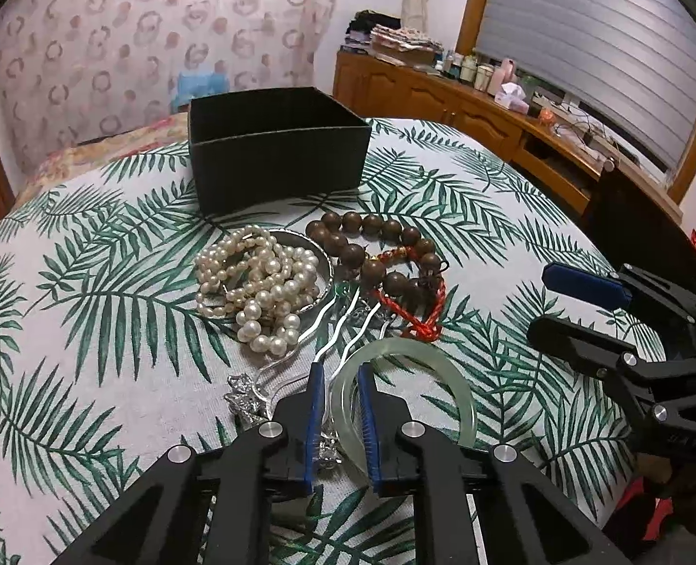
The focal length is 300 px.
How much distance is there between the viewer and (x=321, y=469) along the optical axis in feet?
0.352

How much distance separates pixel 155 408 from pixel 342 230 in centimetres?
15.9

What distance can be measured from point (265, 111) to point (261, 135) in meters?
0.127

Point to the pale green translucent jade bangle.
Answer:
(459, 394)

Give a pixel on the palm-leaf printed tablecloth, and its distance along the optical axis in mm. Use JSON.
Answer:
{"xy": [99, 356], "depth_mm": 116}

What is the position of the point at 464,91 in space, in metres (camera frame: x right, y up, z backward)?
(0.558, 0.922, -1.142)

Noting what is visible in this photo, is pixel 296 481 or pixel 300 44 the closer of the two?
pixel 296 481

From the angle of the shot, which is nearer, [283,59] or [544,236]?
[544,236]

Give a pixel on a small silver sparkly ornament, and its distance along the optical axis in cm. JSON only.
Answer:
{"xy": [243, 394], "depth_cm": 11.9}

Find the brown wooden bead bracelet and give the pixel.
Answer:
(376, 253)

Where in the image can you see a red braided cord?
(410,314)

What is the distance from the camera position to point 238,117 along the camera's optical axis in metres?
0.251

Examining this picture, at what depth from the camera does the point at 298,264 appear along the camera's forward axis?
15.5cm

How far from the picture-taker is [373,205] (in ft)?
0.754

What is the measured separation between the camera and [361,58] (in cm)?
158.3

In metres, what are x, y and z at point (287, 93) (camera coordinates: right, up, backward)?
(-0.060, 0.195, -0.258)

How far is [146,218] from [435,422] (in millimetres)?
236

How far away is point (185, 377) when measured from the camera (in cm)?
12.2

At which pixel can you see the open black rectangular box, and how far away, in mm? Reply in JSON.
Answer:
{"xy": [273, 151], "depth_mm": 181}

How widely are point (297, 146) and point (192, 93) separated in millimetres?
1924

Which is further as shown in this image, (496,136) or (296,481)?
(496,136)

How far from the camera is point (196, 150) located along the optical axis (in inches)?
6.06

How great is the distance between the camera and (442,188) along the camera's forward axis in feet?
0.891
